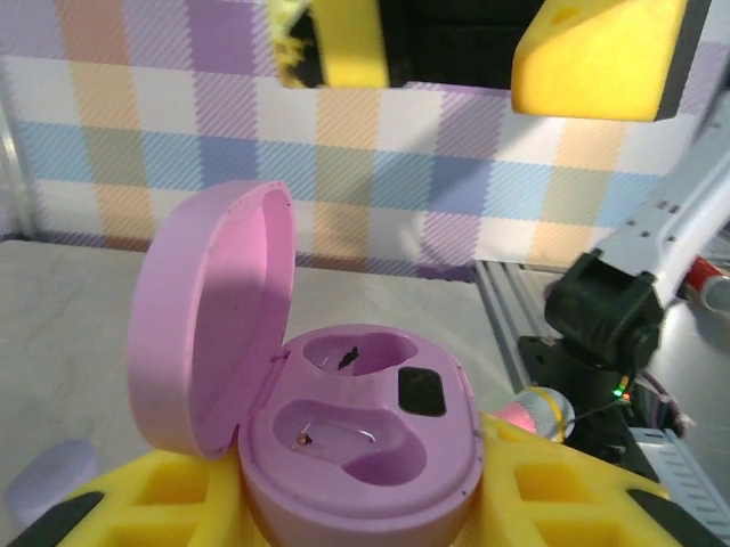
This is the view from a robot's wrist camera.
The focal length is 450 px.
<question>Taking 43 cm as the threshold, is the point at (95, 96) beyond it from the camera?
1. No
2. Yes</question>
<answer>2</answer>
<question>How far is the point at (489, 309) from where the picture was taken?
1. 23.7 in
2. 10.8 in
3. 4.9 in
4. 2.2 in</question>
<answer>1</answer>
